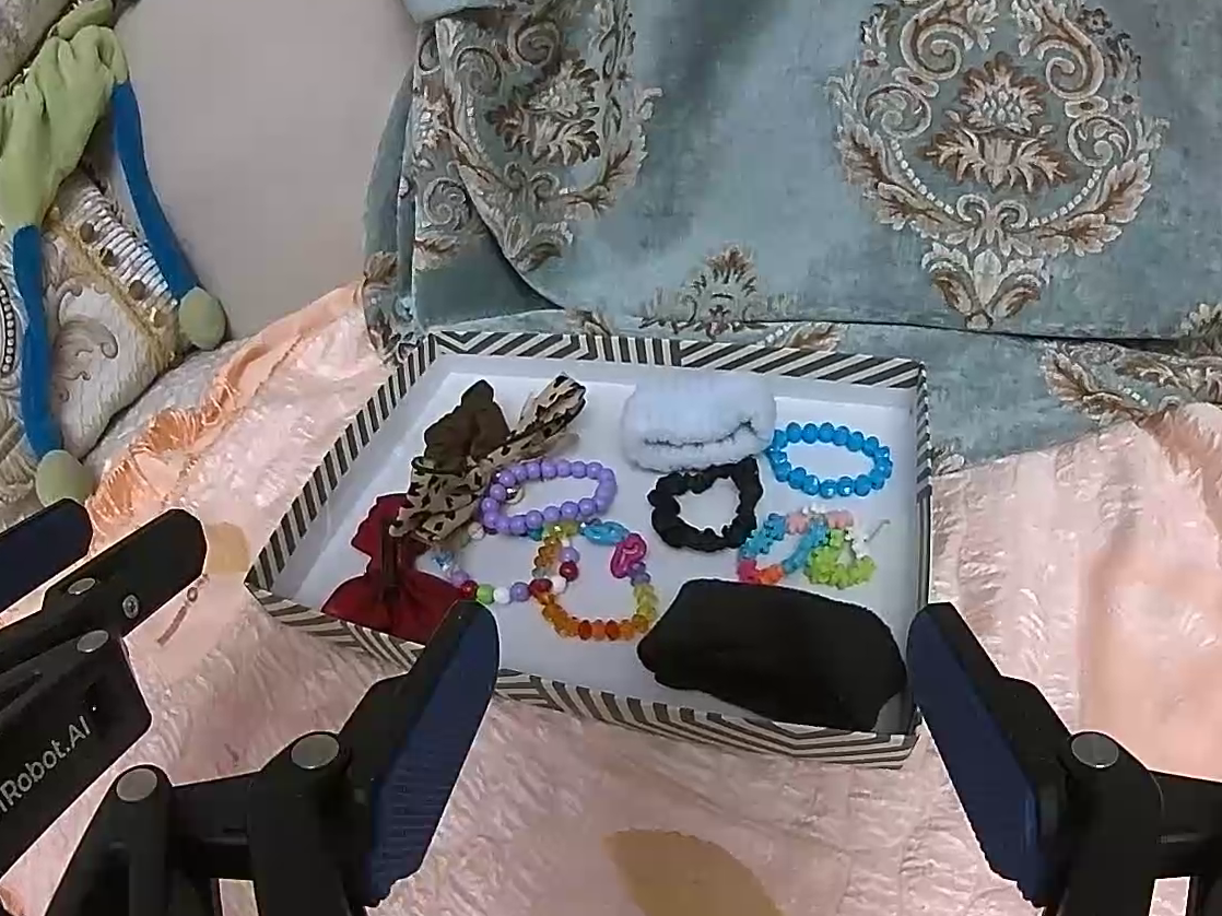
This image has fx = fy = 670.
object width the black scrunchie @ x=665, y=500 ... 5.6 centimeters
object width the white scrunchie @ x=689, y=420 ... 5.3 centimeters
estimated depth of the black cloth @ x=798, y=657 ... 24.6 centimeters
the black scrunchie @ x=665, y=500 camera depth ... 34.7 centimeters
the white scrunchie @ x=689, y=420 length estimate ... 8.1 centimeters
